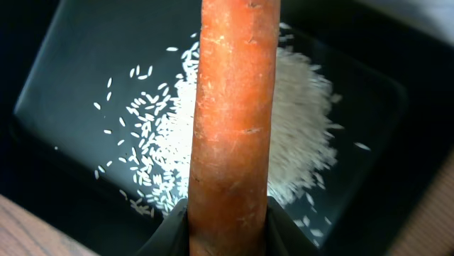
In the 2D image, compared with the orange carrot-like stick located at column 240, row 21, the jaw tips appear lower.
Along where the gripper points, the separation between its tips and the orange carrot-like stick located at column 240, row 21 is 0.5 centimeters.
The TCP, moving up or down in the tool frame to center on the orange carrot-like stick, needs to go 7.1 centimeters up.
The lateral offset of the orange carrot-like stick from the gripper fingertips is 0.4 centimeters right.
